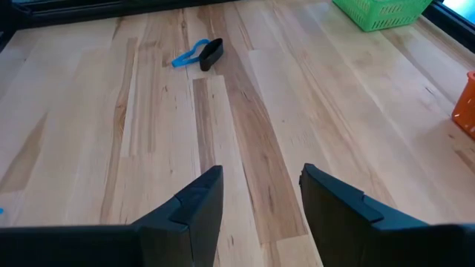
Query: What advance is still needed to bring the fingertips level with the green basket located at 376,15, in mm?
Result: ~307 mm.
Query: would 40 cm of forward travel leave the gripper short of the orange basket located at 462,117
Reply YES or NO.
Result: NO.
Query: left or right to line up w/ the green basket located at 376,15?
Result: Right.
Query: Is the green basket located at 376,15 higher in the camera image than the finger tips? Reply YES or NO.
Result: YES.
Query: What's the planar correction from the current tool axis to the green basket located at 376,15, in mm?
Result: Right by 193 mm; up by 97 mm.
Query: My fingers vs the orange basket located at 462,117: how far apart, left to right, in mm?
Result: Right by 231 mm.
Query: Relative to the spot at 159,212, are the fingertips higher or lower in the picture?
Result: Higher.
